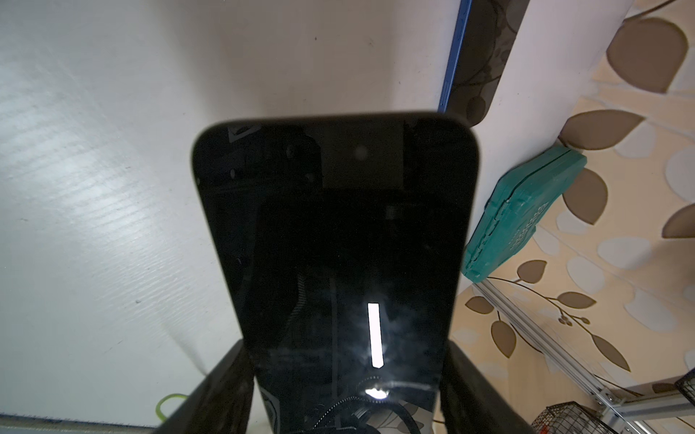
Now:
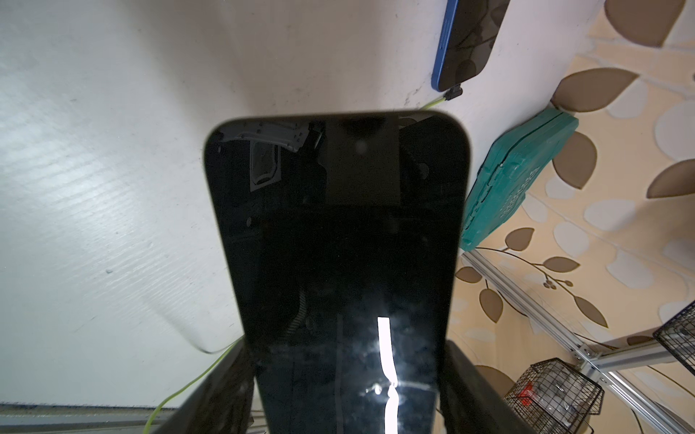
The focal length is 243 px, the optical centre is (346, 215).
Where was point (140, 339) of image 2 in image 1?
[157, 362]
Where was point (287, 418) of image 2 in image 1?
moved
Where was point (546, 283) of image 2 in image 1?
[562, 319]
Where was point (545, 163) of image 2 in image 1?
[555, 197]
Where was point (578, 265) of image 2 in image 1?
[594, 302]
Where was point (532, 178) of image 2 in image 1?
[541, 212]
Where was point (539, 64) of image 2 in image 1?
[542, 108]
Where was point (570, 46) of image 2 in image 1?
[574, 90]
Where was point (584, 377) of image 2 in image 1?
[605, 425]
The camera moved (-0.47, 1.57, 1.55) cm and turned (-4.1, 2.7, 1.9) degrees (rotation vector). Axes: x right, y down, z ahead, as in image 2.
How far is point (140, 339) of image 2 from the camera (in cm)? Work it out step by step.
In image 1: (157, 362)
Lens distortion: small, but non-square pixels can throw off triangulation
Depth by eye ≈ 18.7 cm
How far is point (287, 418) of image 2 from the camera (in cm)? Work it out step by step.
In image 1: it moved, so can't triangulate
Depth by eye ≈ 9.9 cm
